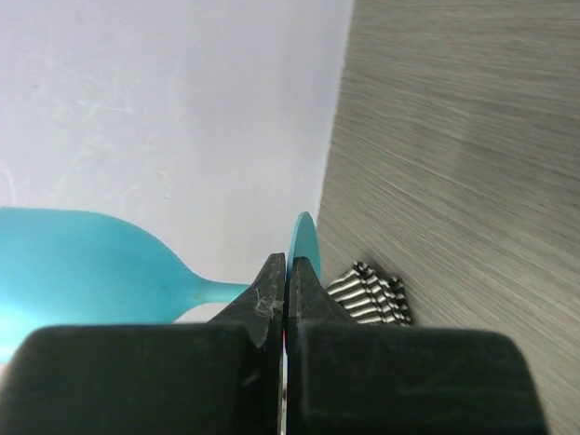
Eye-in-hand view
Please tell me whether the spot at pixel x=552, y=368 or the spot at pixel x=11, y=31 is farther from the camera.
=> The spot at pixel x=11, y=31
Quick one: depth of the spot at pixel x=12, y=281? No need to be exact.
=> Roughly 15cm
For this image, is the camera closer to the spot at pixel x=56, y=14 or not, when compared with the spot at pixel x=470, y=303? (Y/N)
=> N
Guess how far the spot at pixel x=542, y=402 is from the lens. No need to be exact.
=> Roughly 21cm
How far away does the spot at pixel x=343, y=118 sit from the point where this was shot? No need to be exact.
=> Roughly 36cm
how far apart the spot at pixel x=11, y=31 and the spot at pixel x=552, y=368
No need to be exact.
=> Roughly 44cm
